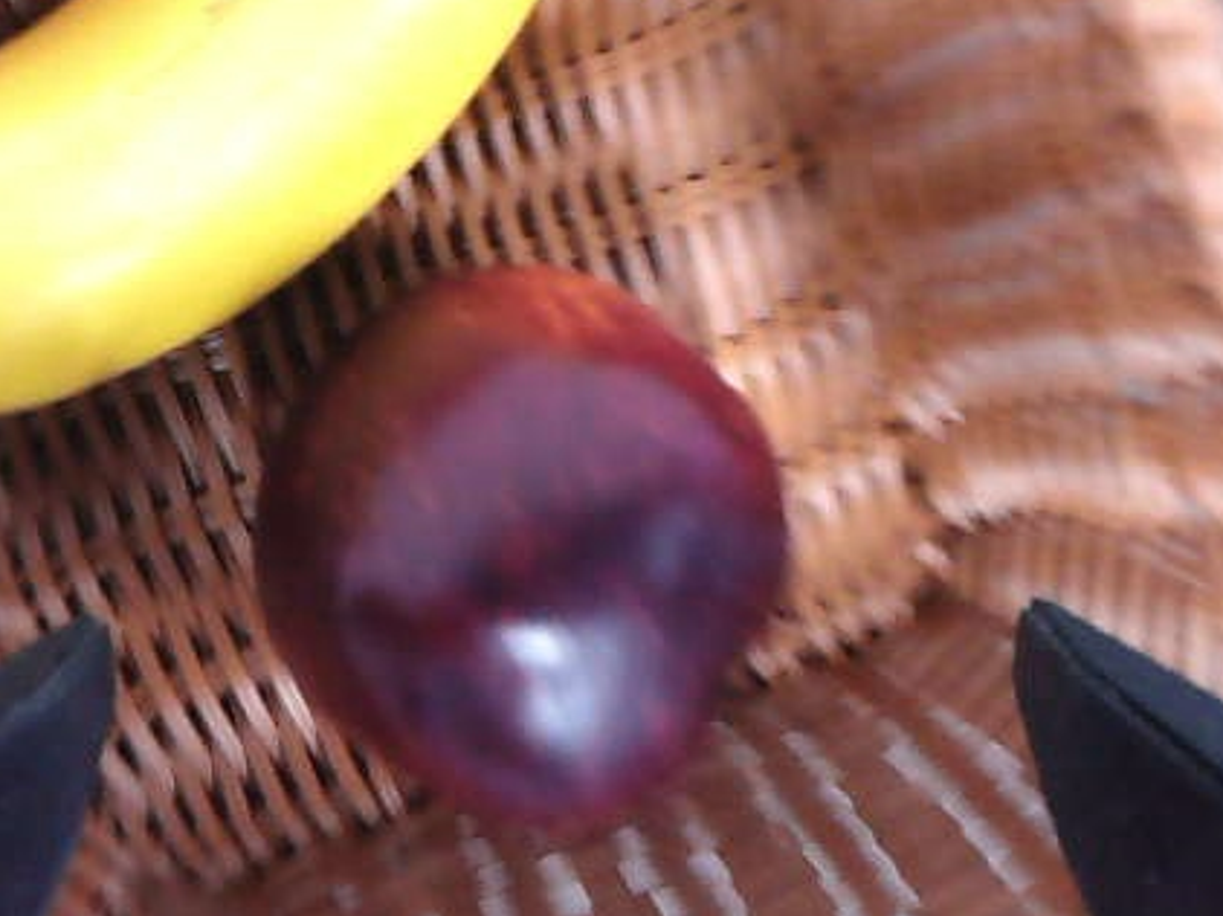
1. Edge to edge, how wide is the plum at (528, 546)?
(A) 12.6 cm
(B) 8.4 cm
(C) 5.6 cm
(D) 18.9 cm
(C)
